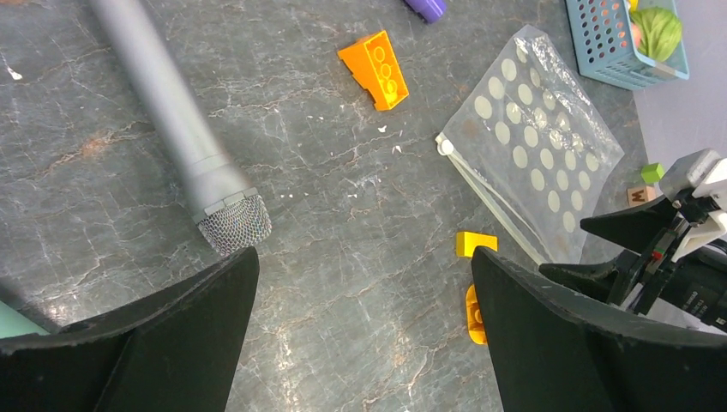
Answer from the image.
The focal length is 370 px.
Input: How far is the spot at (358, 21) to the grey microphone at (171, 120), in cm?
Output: 21.9 centimeters.
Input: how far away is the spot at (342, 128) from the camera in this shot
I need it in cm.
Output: 33.9 centimeters.
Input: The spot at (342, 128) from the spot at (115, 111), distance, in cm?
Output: 17.3 centimeters.
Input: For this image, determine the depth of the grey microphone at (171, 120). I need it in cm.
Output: 23.6 centimeters.
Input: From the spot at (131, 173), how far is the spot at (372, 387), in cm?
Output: 24.8 centimeters.
